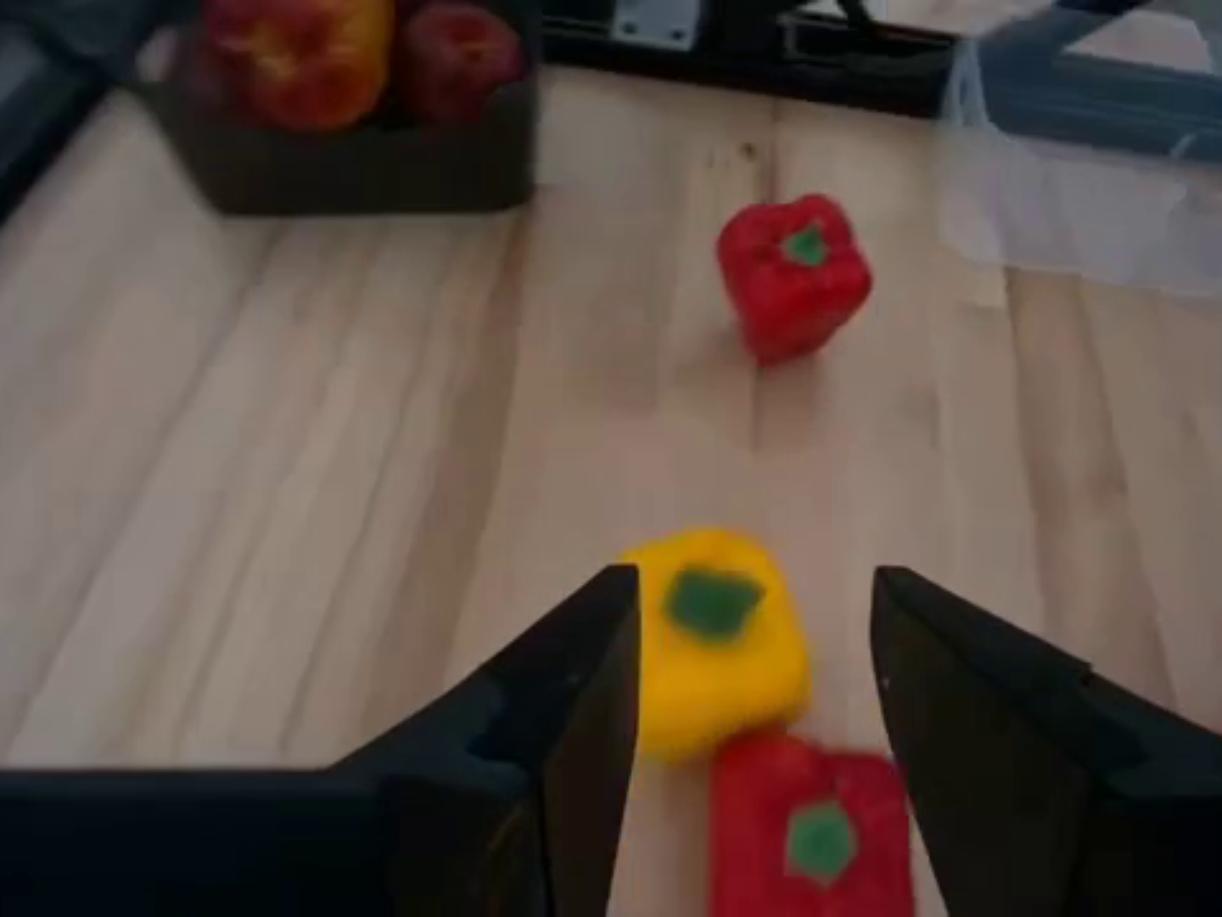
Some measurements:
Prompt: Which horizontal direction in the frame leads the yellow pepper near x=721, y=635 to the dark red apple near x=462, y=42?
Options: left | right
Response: left

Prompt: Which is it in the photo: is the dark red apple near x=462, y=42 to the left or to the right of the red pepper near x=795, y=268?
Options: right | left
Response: left

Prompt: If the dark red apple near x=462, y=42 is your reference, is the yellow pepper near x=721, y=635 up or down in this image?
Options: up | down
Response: down

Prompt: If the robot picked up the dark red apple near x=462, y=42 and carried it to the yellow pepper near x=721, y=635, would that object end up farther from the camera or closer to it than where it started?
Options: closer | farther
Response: closer

